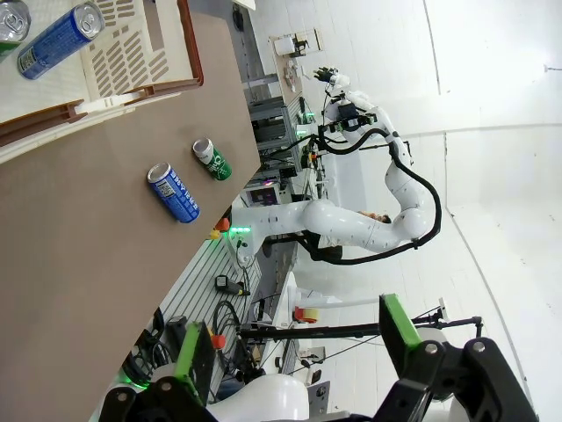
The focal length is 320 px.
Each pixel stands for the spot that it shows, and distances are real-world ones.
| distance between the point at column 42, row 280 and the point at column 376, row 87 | 149.2 in. |
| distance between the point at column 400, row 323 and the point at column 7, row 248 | 16.3 in. |
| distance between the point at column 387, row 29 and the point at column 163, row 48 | 140.8 in. |
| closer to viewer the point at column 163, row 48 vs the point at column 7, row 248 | The point at column 7, row 248. |
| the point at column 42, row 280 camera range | 13.4 in. |
